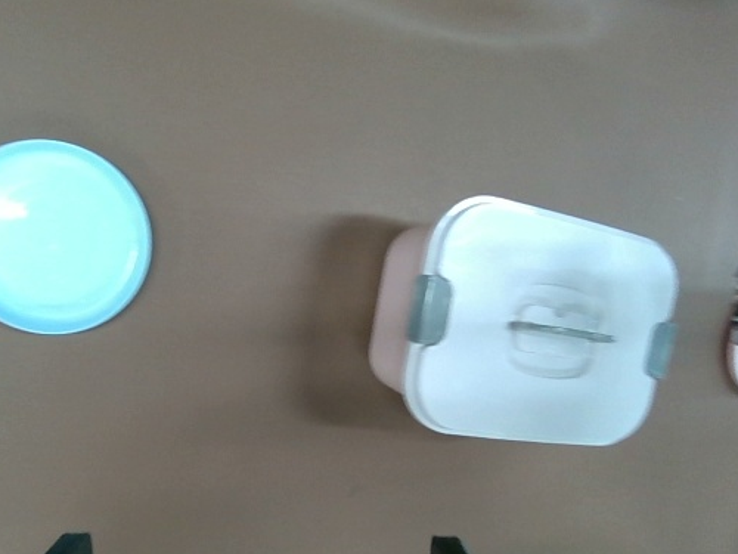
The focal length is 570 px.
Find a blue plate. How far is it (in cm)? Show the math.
Pixel: (45, 235)
Edge pixels: (45, 139), (45, 334)
Span in the image = 334 - 139 = 195 px
Actual span ≈ 18.7 cm
Distance = focal length × actual span / span in the image = 570 × 18.7 / 195 = 54.7 cm
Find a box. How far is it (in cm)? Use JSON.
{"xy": [542, 324], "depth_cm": 59.2}
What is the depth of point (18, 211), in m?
0.552
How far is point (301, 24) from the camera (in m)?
0.617
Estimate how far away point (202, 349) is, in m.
0.637
